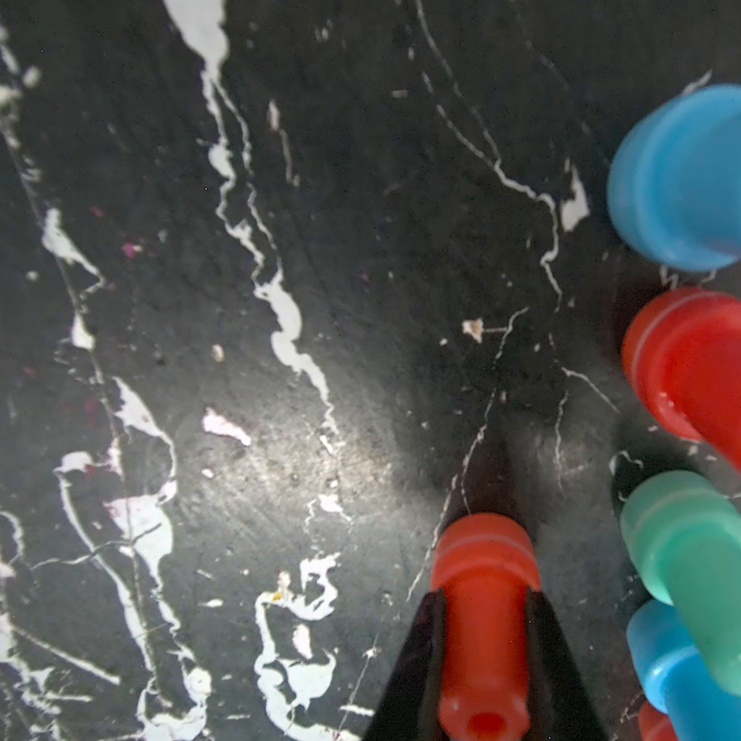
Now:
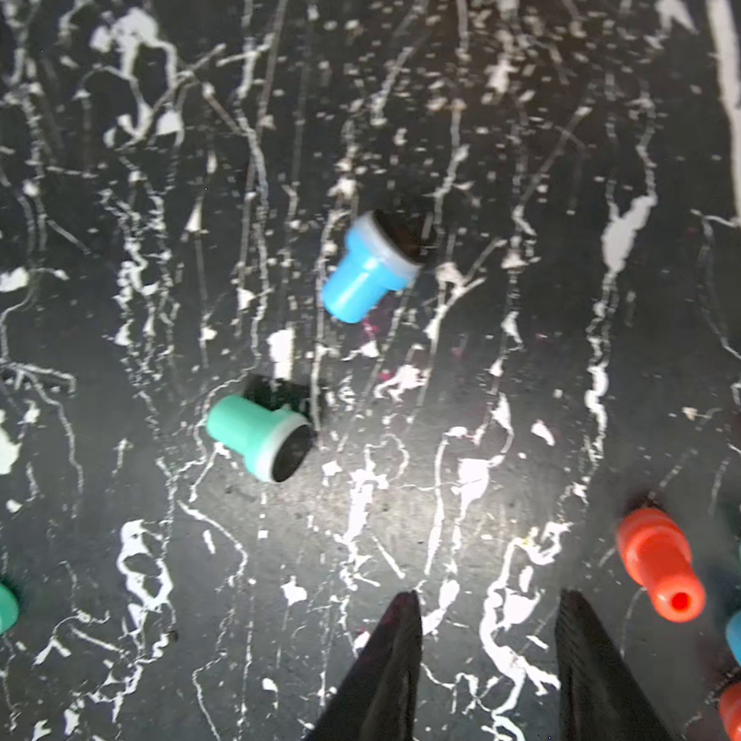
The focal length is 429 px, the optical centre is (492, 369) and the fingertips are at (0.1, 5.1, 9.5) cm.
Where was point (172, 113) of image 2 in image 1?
out of view
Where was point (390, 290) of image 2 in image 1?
out of view
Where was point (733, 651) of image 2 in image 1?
[637, 669]
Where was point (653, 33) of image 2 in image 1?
out of view
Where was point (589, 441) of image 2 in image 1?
[312, 423]
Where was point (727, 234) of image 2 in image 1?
out of view
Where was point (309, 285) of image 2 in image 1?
out of view
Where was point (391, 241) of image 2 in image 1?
out of view
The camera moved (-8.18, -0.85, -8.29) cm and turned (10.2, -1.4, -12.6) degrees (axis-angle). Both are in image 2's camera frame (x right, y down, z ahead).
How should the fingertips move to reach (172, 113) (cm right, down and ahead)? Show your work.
In image 1: out of view, so can't triangulate
Estimated depth ≈ 16.0 cm
Right of the camera ≈ -12.0 cm
Down from the camera ≈ -9.0 cm
Offset = (right, down, depth) − fingertips = (-12.0, -9.0, 16.0) − (0.1, 5.1, 9.5) = (-12.1, -14.1, 6.5) cm
If I closed now, would that point be between the fingertips? no
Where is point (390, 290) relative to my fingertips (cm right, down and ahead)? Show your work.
In image 1: out of view, so can't triangulate
Estimated depth ≈ 16.9 cm
Right of the camera ≈ -4.0 cm
Down from the camera ≈ -2.9 cm
Offset = (right, down, depth) − fingertips = (-4.0, -2.9, 16.9) − (0.1, 5.1, 9.5) = (-4.1, -8.0, 7.4) cm
If I closed now, would that point be between the fingertips? no
